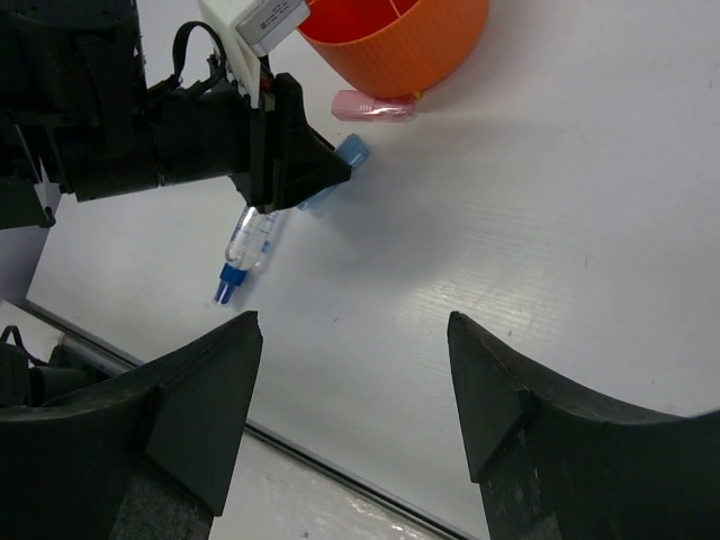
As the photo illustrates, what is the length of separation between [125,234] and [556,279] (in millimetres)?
514

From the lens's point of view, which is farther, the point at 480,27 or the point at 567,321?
the point at 480,27

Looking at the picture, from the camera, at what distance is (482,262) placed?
1.071 ft

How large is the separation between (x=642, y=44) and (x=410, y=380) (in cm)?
29.1

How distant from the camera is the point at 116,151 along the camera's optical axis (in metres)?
0.248

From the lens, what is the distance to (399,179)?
377mm

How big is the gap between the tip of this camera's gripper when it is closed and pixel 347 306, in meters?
0.227

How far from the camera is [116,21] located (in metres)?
0.198

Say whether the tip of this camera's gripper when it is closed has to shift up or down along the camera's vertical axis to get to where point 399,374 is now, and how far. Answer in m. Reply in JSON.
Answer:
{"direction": "down", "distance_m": 0.063}

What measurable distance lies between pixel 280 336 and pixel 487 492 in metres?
0.323

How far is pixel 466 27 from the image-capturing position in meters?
0.330

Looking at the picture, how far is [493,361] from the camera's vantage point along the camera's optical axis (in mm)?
98

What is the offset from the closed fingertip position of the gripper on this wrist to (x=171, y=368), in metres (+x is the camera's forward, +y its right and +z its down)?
(-0.055, -0.037, 0.003)

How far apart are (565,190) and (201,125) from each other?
0.809 ft

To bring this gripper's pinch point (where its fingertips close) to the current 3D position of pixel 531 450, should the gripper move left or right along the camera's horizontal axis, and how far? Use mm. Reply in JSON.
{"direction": "right", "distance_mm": 32}

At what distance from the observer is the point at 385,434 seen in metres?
0.334

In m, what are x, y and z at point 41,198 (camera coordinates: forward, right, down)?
(0.235, -0.177, -0.037)

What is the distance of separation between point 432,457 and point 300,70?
0.394 meters

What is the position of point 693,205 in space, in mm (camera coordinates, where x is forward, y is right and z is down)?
(269, 199, -38)

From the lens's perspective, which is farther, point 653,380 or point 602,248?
point 602,248

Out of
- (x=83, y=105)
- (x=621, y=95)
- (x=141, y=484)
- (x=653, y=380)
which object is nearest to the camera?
(x=141, y=484)

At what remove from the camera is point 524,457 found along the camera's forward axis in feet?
0.242

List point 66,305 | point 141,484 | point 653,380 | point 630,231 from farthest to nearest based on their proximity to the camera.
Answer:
1. point 66,305
2. point 630,231
3. point 653,380
4. point 141,484

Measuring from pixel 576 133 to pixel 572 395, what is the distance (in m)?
0.284

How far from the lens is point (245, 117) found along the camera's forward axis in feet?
0.937

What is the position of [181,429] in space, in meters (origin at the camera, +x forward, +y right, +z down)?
(0.088, -0.038, 0.032)

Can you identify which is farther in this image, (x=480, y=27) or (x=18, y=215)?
(x=480, y=27)
